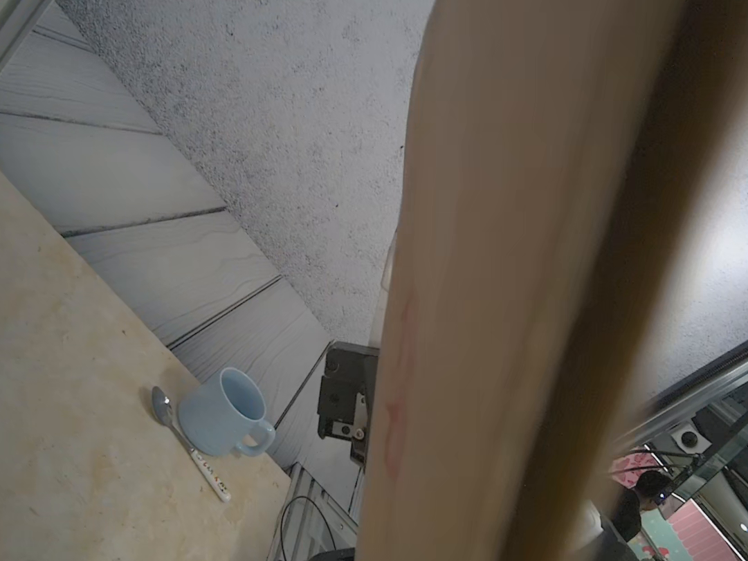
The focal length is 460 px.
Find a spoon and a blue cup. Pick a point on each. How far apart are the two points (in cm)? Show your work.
Spoon: pixel (165, 416), depth ≈ 65.2 cm
Blue cup: pixel (220, 413), depth ≈ 66.4 cm
Offset in the image plane ≈ 7.5 cm
Depth offset = 66.4 - 65.2 = 1.2 cm
Distance = sqrt(offset in the image plane^2 + depth offset^2) = sqrt(7.5^2 + 1.2^2) = 7.6 cm
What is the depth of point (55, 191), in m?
0.704
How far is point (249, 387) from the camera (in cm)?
72.5
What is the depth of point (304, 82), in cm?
65.2
